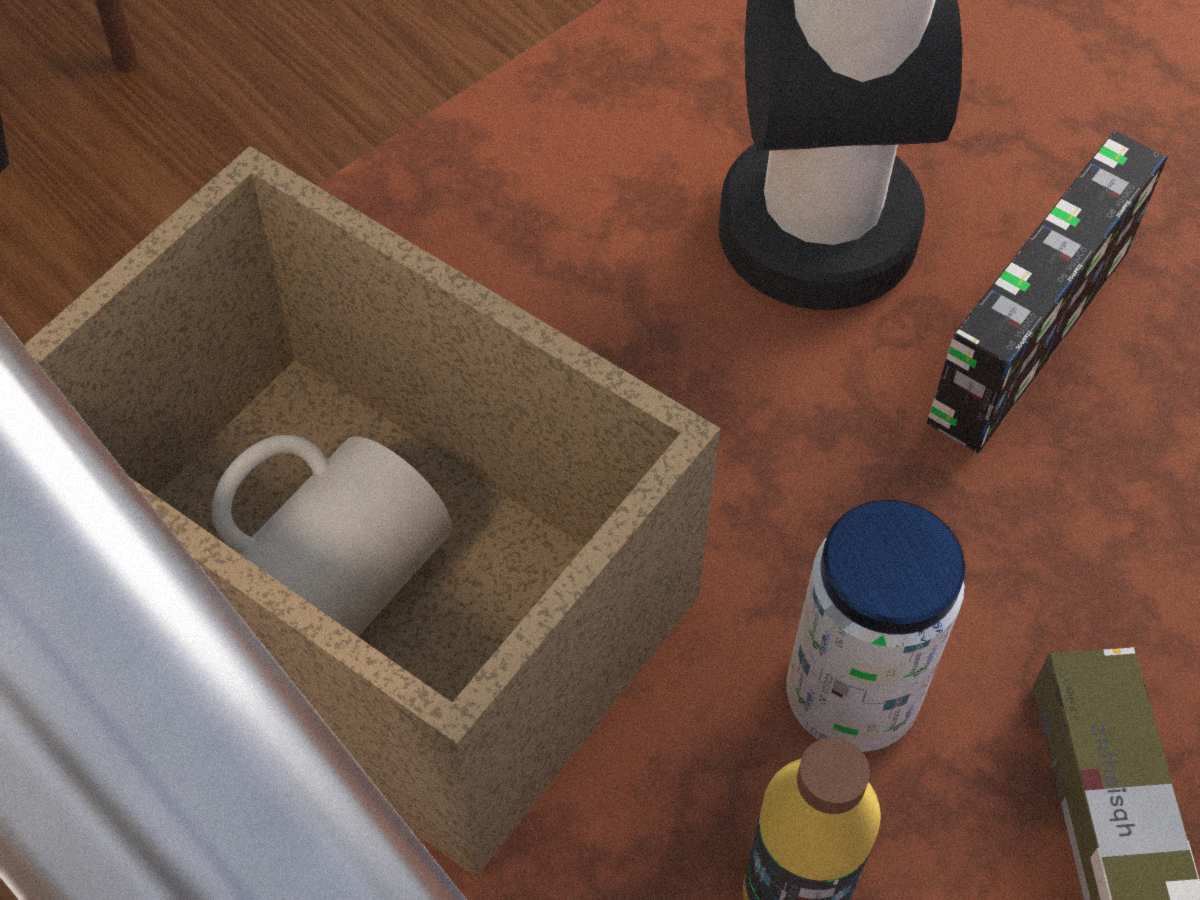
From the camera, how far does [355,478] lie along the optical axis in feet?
3.02

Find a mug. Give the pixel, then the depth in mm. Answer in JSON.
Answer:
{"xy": [340, 526], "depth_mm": 905}

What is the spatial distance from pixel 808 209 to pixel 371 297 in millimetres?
278

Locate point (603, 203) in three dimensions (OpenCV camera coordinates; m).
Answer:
(0.002, -0.159, 1.129)

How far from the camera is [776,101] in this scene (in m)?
0.95

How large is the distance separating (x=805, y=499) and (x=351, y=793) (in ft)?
2.20

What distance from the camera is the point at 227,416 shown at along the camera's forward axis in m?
1.02

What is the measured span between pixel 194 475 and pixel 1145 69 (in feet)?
2.27

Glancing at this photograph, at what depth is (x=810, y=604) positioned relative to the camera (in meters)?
0.85

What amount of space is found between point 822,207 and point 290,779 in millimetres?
745

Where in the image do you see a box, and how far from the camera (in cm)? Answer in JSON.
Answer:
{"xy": [1044, 291], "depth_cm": 97.9}

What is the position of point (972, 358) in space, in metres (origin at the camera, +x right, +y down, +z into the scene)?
(0.206, -0.051, 0.968)

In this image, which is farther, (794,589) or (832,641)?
(794,589)

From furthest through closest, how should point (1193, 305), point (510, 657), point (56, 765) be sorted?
point (1193, 305)
point (510, 657)
point (56, 765)

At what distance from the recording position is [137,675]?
0.34 metres

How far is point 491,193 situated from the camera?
3.715 feet

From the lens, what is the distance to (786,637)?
3.156ft

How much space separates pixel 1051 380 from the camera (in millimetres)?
1058

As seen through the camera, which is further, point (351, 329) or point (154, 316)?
point (351, 329)
